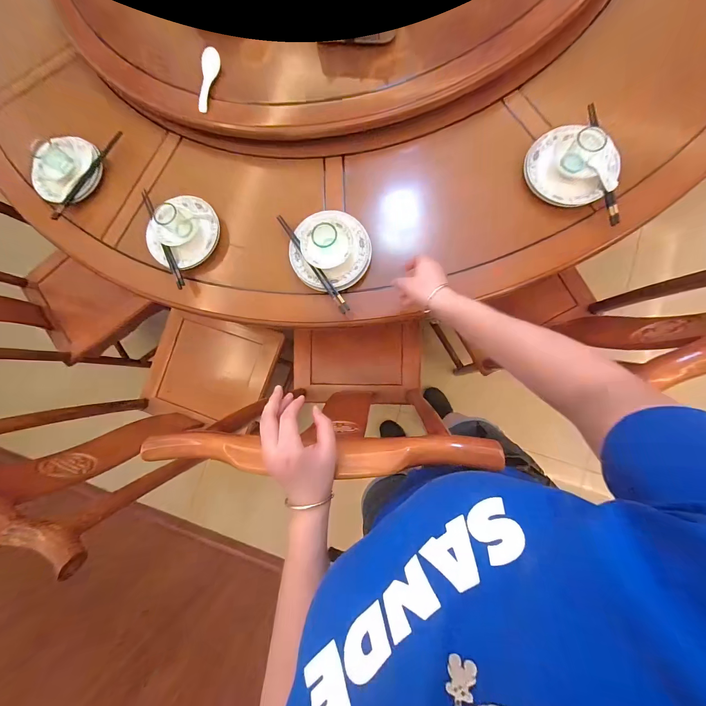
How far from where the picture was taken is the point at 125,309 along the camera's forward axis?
1.174 m

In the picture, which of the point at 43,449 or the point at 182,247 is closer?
the point at 182,247

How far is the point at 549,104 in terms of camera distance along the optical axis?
1.014m

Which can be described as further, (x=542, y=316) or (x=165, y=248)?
(x=542, y=316)

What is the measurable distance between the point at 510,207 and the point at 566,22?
1.100 feet

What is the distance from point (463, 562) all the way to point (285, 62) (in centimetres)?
92.2

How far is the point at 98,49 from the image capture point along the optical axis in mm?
655

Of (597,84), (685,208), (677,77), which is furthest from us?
(685,208)

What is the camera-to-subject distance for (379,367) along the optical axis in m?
0.979

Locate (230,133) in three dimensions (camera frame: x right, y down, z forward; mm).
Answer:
(-281, -503, 689)

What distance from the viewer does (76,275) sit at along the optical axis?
3.606ft

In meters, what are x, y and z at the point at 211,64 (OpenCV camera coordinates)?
(-0.292, -0.595, 0.621)

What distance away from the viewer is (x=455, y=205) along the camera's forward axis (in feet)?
2.882

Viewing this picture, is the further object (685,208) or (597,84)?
(685,208)

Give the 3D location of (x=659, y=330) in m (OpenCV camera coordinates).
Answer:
(0.565, -0.042, 0.555)

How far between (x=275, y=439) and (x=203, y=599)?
3.644 ft

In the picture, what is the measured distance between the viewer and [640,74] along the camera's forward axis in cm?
80.3

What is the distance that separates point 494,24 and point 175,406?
1297 millimetres

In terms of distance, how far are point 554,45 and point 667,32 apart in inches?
18.35

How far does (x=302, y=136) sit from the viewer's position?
2.466ft

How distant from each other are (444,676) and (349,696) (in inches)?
2.57

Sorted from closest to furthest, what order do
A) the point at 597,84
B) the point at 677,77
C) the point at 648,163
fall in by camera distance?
the point at 648,163 < the point at 677,77 < the point at 597,84

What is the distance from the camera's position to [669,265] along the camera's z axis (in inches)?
48.59
